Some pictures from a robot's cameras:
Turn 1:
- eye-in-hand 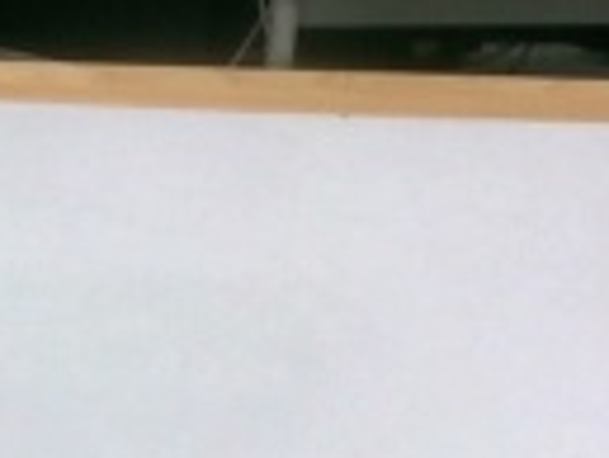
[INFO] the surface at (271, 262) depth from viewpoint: 370 mm
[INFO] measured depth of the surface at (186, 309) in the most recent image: 338 mm
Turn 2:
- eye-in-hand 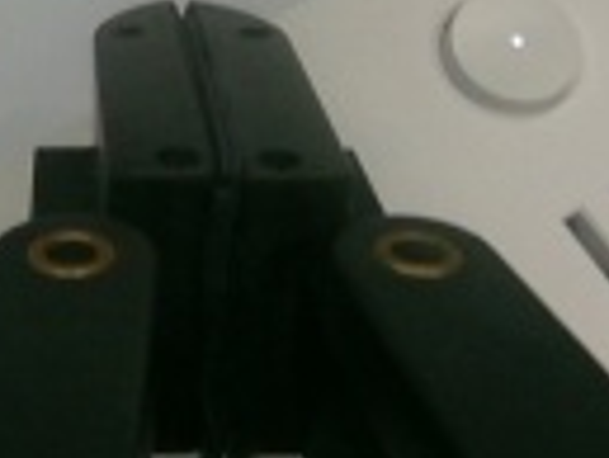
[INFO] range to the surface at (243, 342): 84 mm
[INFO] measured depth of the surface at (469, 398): 66 mm
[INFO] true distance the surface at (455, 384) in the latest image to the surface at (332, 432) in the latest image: 17 mm
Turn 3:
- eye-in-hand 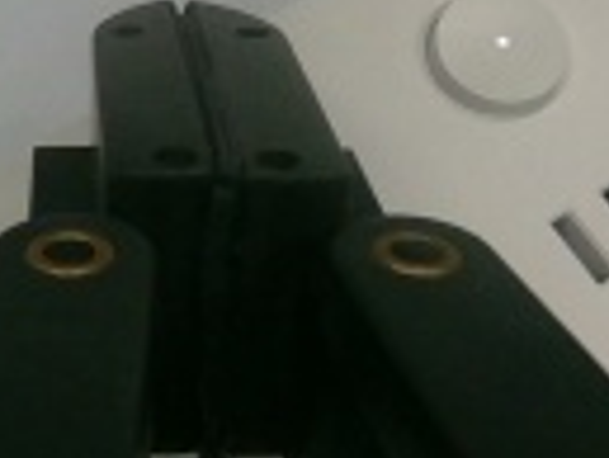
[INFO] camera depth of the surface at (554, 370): 68 mm
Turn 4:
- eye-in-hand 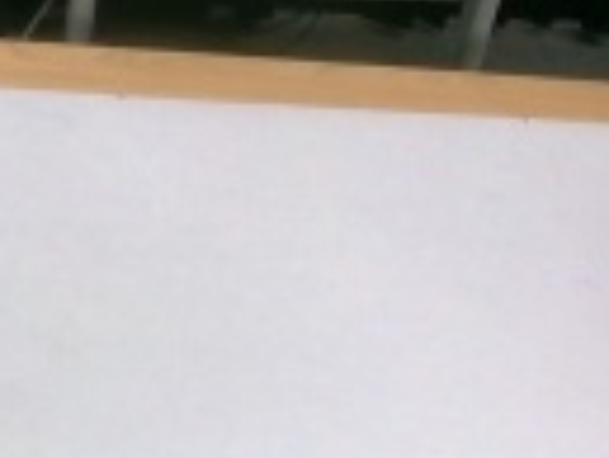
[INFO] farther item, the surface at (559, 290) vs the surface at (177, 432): the surface at (559, 290)
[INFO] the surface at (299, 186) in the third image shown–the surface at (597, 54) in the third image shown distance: 51 mm
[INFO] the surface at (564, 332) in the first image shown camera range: 353 mm
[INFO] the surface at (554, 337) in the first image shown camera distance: 351 mm
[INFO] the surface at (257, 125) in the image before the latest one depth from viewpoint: 87 mm
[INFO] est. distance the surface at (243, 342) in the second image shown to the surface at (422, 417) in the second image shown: 22 mm
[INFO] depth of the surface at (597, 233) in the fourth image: 463 mm
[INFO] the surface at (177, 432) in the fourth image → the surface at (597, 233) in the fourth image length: 236 mm
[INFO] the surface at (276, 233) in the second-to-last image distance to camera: 81 mm
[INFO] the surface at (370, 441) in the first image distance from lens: 294 mm
